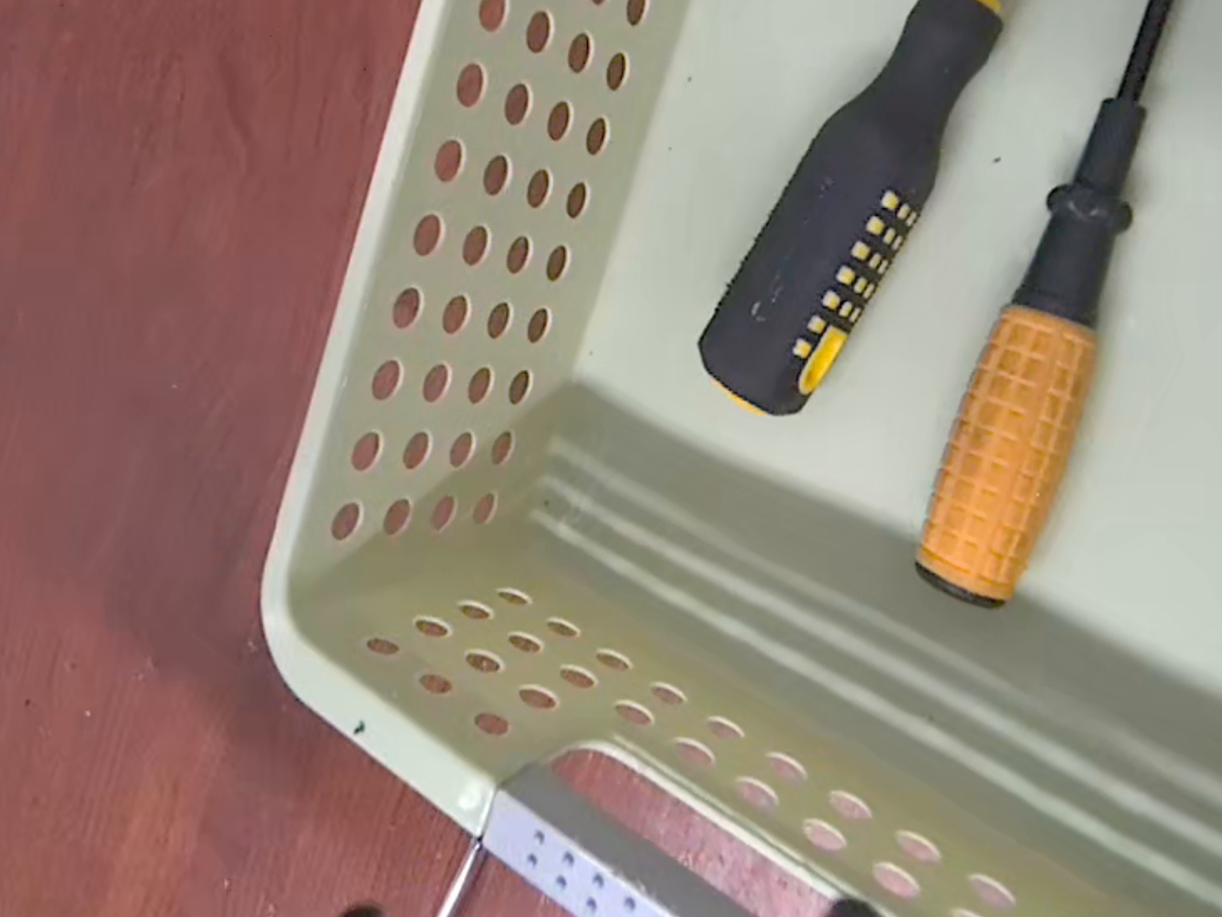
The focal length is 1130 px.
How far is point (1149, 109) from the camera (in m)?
0.23
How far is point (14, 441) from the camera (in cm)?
41.0
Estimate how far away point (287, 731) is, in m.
0.34
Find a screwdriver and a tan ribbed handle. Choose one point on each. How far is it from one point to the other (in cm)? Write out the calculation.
Screwdriver: at (828, 240), depth: about 23.7 cm
Tan ribbed handle: at (1020, 414), depth: about 22.0 cm
Gap across the image: about 4.8 cm
Depth gap = 23.7 - 22.0 = 1.7 cm
Straight-line distance = sqrt(gap across the image^2 + depth gap^2) = sqrt(4.8^2 + 1.7^2) = 5.1 cm
